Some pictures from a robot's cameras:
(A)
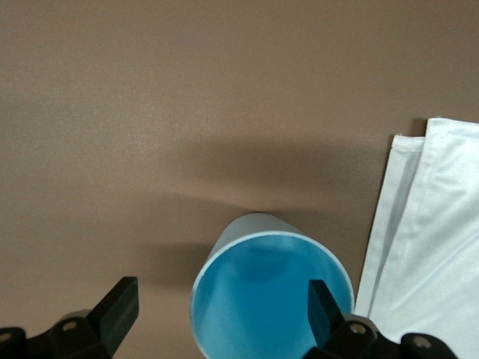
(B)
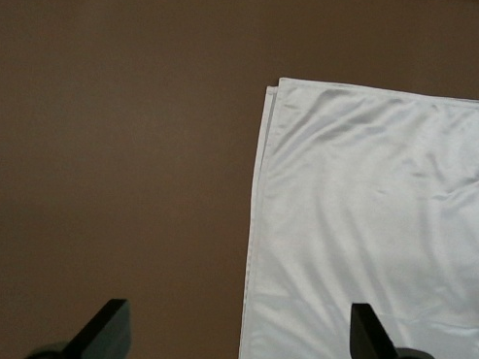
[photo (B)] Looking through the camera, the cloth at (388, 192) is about 56.4 centimeters away.
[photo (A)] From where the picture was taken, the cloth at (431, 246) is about 21.6 centimeters away.
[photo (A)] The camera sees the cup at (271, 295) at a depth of 20.0 centimeters.
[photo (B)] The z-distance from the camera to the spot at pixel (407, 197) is 56.1 centimeters.
